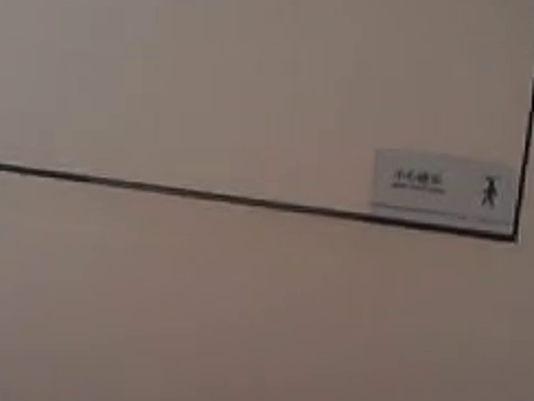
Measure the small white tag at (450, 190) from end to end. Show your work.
Real size ≈ 13.7 cm
Edge pixels: (372, 181), (515, 199)
Size in pixels = √((515 - 372)² + (199 - 181)²) = 144 px
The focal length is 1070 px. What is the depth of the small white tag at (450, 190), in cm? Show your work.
Depth = focal length × real size / size in pixels = 1070 × 13.7 / 144 = 101.8 cm
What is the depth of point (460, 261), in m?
1.041
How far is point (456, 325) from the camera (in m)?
1.040
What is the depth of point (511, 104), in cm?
103.6
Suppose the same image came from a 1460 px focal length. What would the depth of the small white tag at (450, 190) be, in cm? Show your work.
Depth = focal length × real size / size in pixels = 1460 × 13.7 / 144 = 138.9 cm
